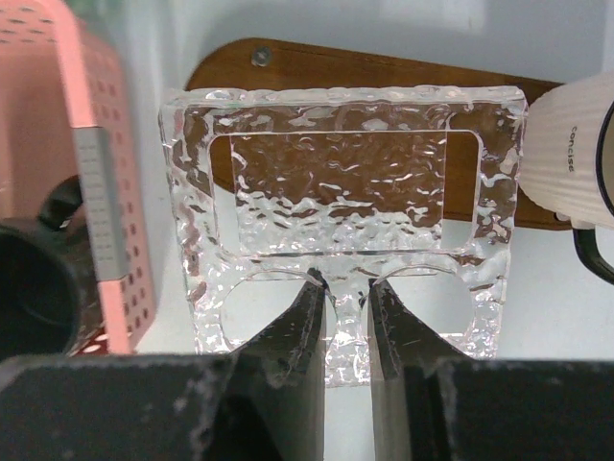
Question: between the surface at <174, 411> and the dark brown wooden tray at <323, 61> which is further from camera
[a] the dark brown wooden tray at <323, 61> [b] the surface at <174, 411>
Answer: a

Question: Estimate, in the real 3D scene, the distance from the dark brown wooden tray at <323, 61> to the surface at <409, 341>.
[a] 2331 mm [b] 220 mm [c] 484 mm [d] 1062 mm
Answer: b

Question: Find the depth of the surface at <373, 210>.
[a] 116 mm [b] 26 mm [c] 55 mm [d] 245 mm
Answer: a

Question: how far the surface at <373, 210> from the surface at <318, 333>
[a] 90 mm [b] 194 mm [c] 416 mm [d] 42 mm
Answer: d

